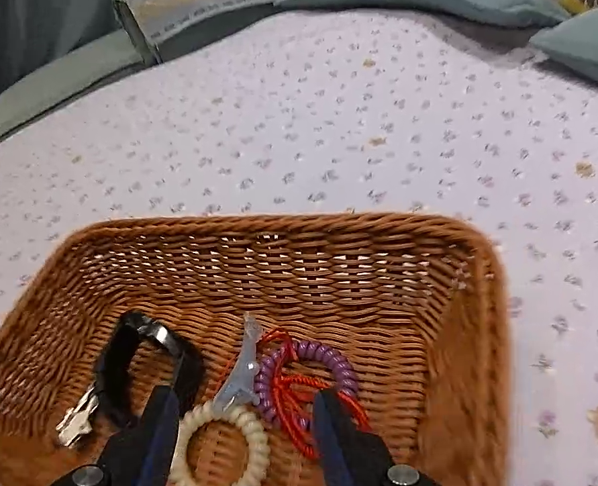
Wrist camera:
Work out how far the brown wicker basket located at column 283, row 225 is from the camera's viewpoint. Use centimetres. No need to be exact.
23 centimetres
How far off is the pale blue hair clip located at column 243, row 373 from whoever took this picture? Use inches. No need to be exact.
8 inches
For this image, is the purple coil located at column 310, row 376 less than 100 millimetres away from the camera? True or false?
False
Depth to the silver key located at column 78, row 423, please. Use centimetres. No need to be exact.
20 centimetres
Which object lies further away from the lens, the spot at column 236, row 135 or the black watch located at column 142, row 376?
The spot at column 236, row 135
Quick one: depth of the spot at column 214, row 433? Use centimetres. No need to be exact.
19 centimetres
